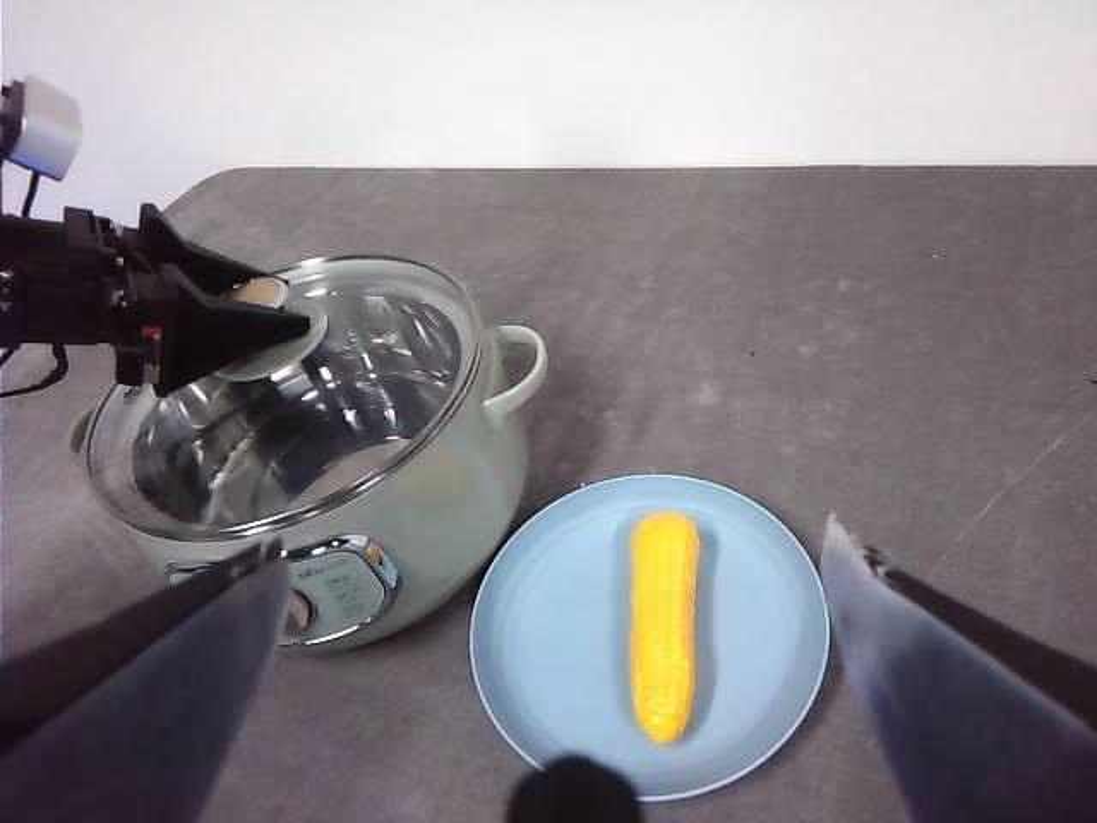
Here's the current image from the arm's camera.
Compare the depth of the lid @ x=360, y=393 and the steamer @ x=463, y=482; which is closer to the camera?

The steamer

